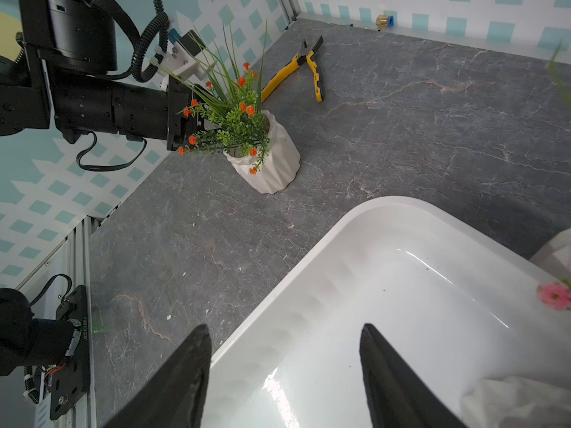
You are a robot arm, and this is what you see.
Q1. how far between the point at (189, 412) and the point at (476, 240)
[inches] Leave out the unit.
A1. 7.0

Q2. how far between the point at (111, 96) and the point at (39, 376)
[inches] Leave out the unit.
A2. 19.3

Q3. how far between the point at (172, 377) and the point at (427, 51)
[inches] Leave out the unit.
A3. 17.8

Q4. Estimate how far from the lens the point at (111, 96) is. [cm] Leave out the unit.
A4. 25.8

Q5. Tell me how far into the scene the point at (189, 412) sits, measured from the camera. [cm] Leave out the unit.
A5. 8.0

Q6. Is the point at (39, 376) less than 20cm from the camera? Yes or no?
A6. No

